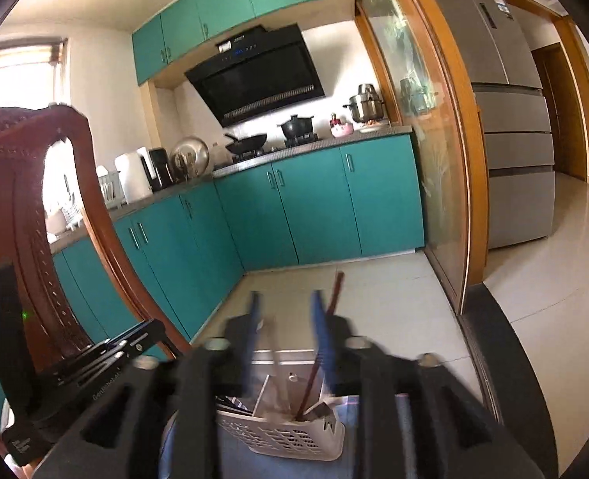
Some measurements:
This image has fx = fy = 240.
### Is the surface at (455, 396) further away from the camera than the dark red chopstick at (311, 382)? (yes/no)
no

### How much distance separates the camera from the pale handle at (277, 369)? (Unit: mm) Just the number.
228

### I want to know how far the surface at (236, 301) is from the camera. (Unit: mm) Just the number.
1449

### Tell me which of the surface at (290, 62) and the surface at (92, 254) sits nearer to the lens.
surface at (92, 254)

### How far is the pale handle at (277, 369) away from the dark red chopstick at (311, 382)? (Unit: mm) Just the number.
44

